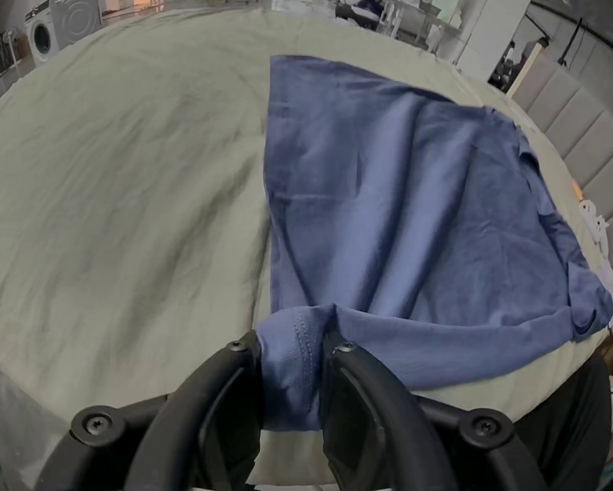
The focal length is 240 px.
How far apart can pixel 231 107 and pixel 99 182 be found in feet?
0.48

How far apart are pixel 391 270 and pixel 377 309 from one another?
31 mm

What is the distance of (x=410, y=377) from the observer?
12.4 cm

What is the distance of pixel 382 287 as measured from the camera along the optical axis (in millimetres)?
154

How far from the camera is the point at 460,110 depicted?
341 millimetres

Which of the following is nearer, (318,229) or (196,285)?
(196,285)

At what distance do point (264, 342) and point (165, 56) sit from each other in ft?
1.45

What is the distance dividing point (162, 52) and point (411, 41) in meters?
4.97

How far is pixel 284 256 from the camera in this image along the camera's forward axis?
148 millimetres

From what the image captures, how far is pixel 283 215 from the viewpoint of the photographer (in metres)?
0.16

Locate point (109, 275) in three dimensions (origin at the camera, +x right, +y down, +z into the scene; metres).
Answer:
(-0.123, 0.021, 0.116)

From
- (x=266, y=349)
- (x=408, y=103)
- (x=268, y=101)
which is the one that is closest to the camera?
(x=266, y=349)

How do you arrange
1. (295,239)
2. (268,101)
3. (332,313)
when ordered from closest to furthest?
(332,313) < (295,239) < (268,101)

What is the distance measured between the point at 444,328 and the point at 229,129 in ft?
0.77

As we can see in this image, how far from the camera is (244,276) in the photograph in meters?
0.14

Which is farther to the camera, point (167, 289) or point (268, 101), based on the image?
point (268, 101)

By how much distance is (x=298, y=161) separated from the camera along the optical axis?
0.19 meters

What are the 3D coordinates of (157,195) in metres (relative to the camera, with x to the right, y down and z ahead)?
(-0.108, -0.035, 0.148)

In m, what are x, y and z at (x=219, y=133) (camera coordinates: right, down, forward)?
(-0.077, -0.099, 0.188)

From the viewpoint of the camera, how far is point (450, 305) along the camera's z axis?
158 mm

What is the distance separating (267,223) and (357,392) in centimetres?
11.7

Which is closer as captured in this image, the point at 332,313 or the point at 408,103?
the point at 332,313

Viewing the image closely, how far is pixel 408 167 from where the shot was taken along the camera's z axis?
216mm
